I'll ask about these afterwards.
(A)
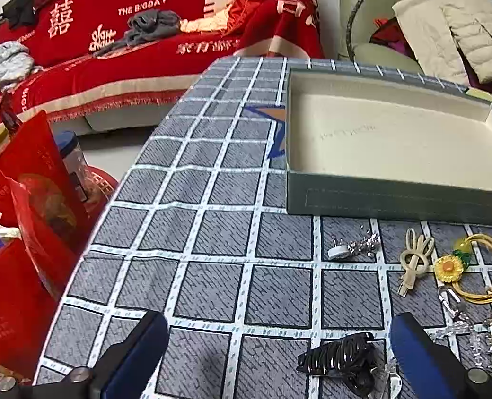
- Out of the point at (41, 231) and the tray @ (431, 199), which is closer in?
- The tray @ (431, 199).
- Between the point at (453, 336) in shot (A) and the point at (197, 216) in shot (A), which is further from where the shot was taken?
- The point at (197, 216) in shot (A).
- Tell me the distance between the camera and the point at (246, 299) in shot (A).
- 15.0 cm.
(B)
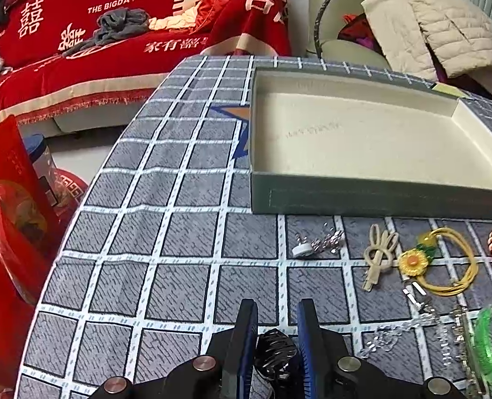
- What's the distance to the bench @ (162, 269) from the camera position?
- 16.8 cm.
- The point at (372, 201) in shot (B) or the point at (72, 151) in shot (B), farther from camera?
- The point at (72, 151) in shot (B).
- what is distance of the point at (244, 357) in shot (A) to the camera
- 12.6 cm.
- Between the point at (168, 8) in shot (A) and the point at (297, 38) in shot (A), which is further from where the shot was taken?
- The point at (168, 8) in shot (A).
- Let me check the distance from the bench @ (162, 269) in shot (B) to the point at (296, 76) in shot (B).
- 27.4 cm.
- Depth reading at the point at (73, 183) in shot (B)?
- 55.1 cm.
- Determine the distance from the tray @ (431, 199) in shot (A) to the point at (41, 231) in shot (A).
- 39.5 cm.
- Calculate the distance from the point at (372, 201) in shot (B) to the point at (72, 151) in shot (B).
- 145.3 cm.
